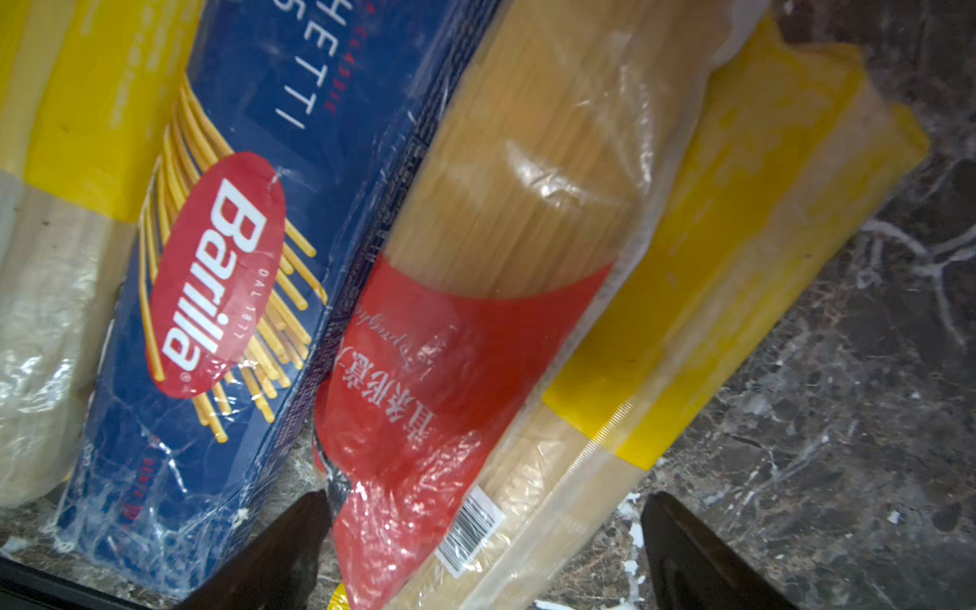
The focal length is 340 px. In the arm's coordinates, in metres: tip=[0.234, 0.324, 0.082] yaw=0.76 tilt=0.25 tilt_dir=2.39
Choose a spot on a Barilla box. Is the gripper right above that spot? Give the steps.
Barilla box: at (316, 90)
Spot straight below the gripper: (481, 472)
Offset right in the image ≈ -0.048 m
Offset up in the image ≈ 0.108 m
Image right, in the arm's axes = (cos(yaw), sin(yaw)) = (cos(0.76), sin(0.76)) = (0.725, 0.689)
Image up, in the arm's axes = (-sin(yaw), cos(yaw)) = (-0.689, 0.725)
Move = offset right × image right + offset up × image up = -0.048 × (0.725, 0.689) + 0.108 × (-0.689, 0.725) = (-0.109, 0.045) m
Target = tip + move = (0.234, 0.324) + (-0.109, 0.045) = (0.125, 0.369) m
Distance to move = √((-0.109)² + 0.045²) = 0.118 m
Lined up (within 0.02 m)? 0.118 ≥ 0.02, so no
